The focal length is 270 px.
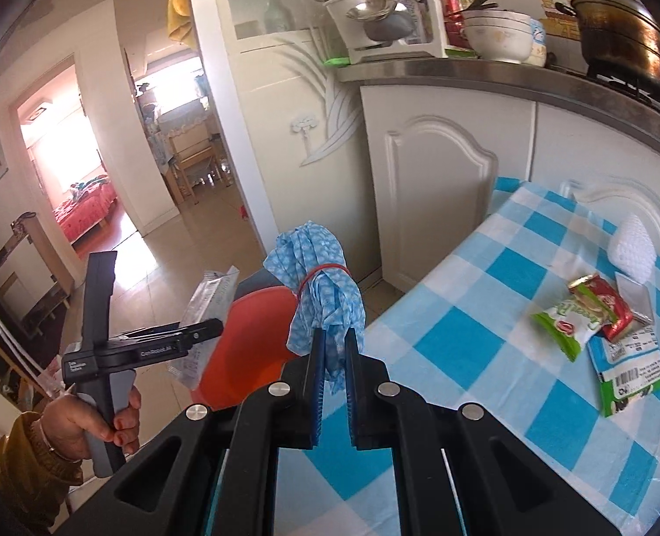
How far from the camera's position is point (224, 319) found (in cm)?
27.3

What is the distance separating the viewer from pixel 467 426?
0.05 m

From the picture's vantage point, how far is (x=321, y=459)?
0.14 meters

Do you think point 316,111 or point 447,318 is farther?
point 316,111

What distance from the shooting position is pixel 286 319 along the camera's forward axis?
42.5 cm

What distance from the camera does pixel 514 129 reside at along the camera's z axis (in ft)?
1.05

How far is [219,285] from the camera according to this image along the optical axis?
277 millimetres

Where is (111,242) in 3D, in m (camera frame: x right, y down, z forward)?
(-2.397, -0.283, 2.213)

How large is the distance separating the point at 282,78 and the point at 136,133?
1.98 meters

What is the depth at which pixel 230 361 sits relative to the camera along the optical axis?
0.39 metres

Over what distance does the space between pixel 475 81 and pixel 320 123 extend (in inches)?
15.89

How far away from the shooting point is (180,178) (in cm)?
216.8

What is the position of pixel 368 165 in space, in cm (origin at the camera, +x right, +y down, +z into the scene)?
(11.3, -30.9, 76.4)

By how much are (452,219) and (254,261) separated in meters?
1.09

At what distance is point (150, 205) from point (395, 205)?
2267 millimetres

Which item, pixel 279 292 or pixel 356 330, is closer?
pixel 356 330

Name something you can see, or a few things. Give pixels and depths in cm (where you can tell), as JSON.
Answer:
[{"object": "red wrapper", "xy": [608, 308]}, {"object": "green wrapper", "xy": [560, 325], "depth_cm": 15.2}, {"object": "white sponge", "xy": [634, 251]}, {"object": "bin", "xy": [250, 343], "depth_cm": 42.3}, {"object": "blue checked cloth", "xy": [490, 330], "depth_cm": 18.9}, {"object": "green-and-white packet", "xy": [630, 373]}]

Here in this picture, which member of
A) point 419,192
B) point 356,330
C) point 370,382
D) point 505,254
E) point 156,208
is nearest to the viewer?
point 370,382
